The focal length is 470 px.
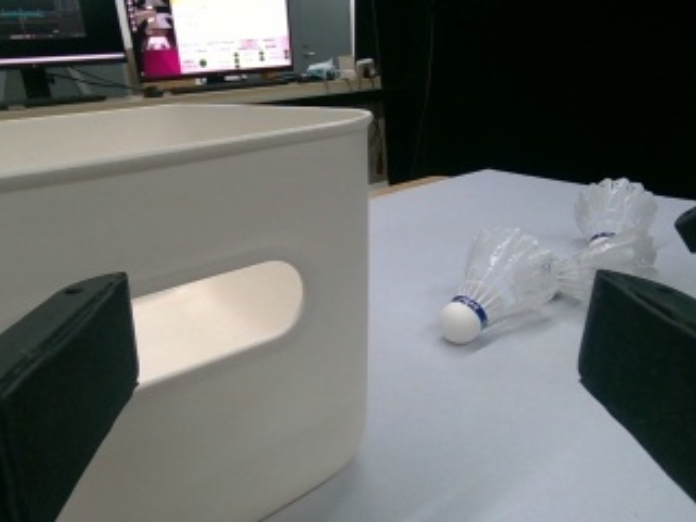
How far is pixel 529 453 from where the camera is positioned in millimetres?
216

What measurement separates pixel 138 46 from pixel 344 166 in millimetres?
1788

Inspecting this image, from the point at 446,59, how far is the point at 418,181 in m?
0.869

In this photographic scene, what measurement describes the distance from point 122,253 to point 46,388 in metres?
0.058

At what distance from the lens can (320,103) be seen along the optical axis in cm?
155.1

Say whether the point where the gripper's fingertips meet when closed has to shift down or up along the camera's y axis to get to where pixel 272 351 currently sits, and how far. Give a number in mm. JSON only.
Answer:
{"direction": "down", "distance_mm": 22}

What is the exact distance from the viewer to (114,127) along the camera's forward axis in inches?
12.67

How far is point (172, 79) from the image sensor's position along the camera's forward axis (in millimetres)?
1692

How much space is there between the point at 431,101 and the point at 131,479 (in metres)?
1.549

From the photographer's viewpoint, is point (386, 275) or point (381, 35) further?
point (381, 35)

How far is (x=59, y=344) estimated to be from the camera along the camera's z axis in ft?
0.203

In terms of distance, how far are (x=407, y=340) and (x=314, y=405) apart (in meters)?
0.143

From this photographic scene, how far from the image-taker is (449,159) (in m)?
1.531

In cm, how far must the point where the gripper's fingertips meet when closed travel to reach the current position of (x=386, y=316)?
22.6

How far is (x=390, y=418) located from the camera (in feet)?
0.781

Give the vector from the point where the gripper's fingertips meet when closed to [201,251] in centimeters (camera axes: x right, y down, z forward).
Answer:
(-3.9, -1.0, 1.0)

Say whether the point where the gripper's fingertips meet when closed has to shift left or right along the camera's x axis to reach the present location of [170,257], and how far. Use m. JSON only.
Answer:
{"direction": "left", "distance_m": 0.045}

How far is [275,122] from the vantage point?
0.227 meters

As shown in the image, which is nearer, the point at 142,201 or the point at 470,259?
the point at 142,201

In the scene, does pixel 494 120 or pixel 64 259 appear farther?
pixel 494 120

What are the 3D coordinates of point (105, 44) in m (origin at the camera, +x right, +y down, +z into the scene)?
(-0.819, -0.732, 1.518)

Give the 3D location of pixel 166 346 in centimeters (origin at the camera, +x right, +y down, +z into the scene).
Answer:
(-11.7, 5.5, 29.4)

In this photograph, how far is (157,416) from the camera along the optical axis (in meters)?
0.131

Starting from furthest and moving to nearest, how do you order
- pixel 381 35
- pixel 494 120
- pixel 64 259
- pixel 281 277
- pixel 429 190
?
pixel 381 35
pixel 494 120
pixel 429 190
pixel 281 277
pixel 64 259

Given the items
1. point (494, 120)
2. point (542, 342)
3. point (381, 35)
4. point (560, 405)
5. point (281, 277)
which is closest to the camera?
point (560, 405)

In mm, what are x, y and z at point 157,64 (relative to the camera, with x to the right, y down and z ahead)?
(-691, -716, 1653)

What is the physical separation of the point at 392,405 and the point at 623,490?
0.101 metres
